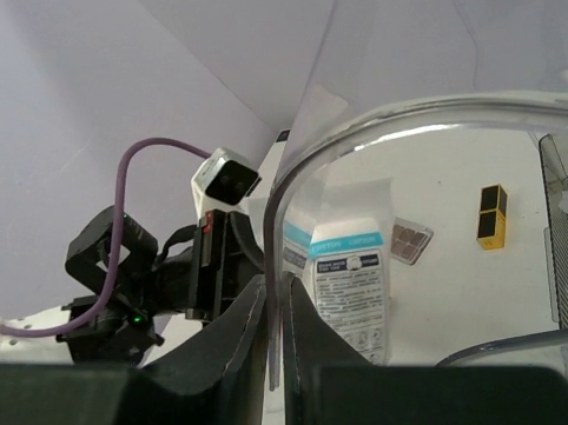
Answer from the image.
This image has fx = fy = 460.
Prompt: Depth reading at the spot at (x=315, y=359) (centimeters)? Leave out the unit.
Response: 8.1

Prompt: Find the depth of the spot at (x=96, y=256). Report lengths in centimeters. Leave out the unit.
Response: 40.8

Prompt: Tell which is farther away: the spot at (x=189, y=279) or the small brown pan at (x=413, y=241).
Response: small brown pan at (x=413, y=241)

Prompt: Quick one: the spot at (x=475, y=237) nearer the lens than the spot at (x=230, y=369)? (yes/no)
Response: No

Prompt: Tell me the distance from the camera to the spot at (x=153, y=107). Report lengths in centimeters. Leave out the unit.
Response: 94.6

Prompt: Can you measure the spot at (x=230, y=369) to the small brown pan at (x=413, y=241) (centimeters)? Leave out the unit.
Response: 54.3

